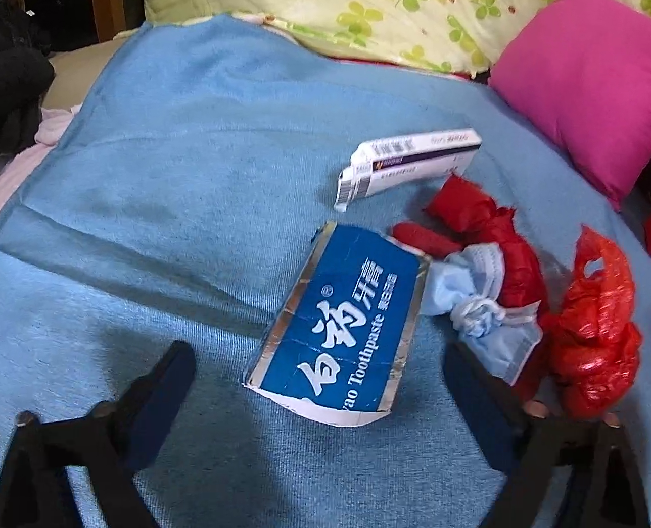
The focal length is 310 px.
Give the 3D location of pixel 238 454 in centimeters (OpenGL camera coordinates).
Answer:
(-3.9, -8.8, -12.0)

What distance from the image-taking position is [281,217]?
0.210 meters

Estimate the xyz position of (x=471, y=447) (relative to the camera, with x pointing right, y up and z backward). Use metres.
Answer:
(0.074, -0.092, -0.123)

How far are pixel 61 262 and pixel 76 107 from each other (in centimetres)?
36.3

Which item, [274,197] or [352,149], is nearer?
[274,197]

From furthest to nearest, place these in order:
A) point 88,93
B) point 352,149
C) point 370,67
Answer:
point 370,67 > point 88,93 > point 352,149

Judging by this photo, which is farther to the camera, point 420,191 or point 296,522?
point 420,191

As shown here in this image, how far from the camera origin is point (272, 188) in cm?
22.6

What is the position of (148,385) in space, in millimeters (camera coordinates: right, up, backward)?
(-50, -35, -74)

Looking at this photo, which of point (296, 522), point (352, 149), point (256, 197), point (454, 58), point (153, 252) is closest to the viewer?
point (296, 522)

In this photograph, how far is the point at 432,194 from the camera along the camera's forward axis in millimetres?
228

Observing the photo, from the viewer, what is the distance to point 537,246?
0.203 metres

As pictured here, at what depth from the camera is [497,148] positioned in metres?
0.292

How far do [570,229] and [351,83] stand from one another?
33.2 centimetres

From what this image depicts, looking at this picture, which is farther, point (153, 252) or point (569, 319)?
point (153, 252)

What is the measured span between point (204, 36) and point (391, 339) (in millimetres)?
474

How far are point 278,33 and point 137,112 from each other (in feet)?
0.954

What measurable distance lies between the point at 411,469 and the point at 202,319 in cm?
13.3

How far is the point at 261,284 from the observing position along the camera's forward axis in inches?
7.10

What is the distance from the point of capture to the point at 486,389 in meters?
0.076

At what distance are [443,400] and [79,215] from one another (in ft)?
0.957

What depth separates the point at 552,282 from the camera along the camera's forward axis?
0.598 ft

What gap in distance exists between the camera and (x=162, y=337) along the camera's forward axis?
0.491ft
